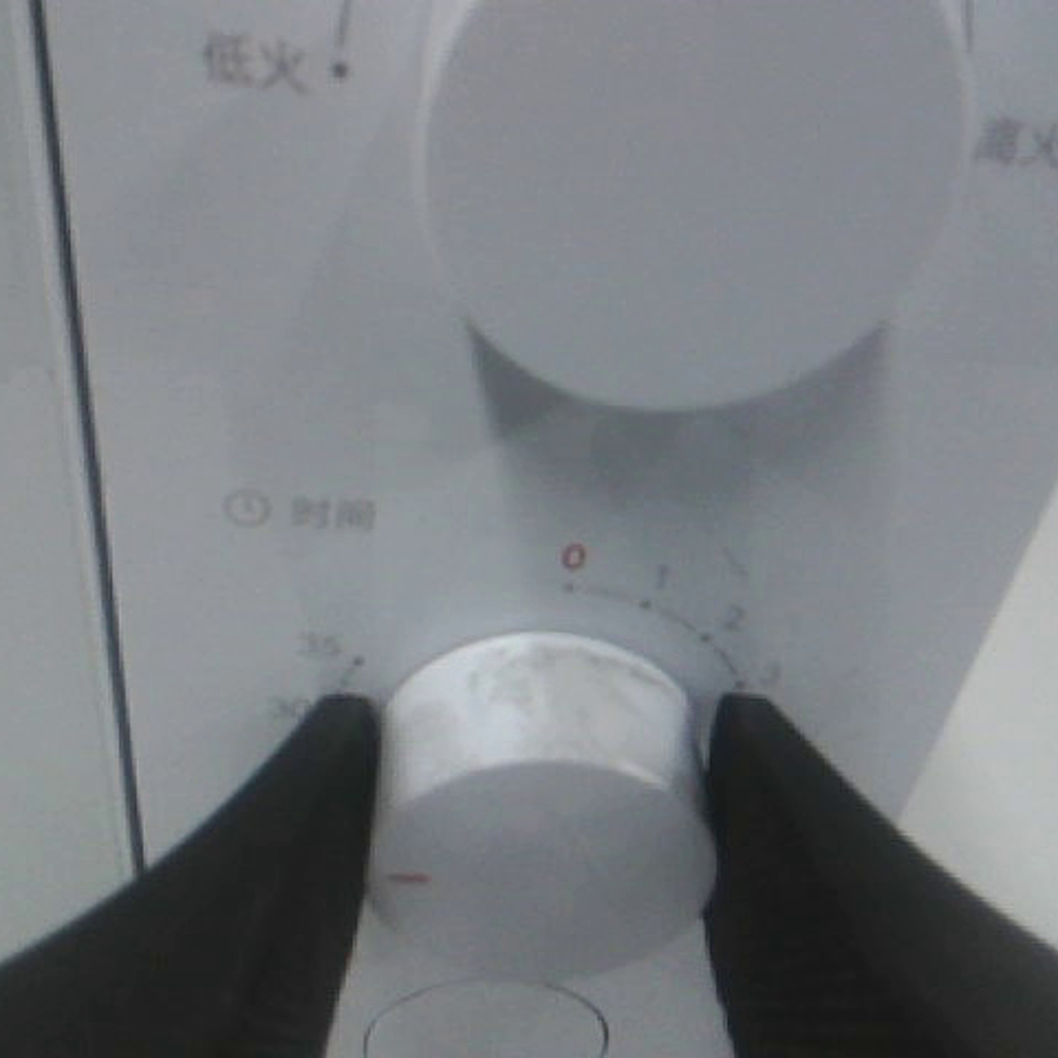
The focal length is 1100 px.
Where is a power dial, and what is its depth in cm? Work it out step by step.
Location: (693, 186)
Edges: (430, 204), (946, 204)
Apparent span = 946 - 430 = 516 px
Actual span ≈ 3.4 cm
Distance = focal length * actual span / apparent span = 1100 * 3.4 / 516 = 7.2 cm
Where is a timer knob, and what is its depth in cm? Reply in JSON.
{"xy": [534, 814], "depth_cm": 10.4}
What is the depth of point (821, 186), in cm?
7.3
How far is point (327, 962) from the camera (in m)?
0.098
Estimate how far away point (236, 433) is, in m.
0.098
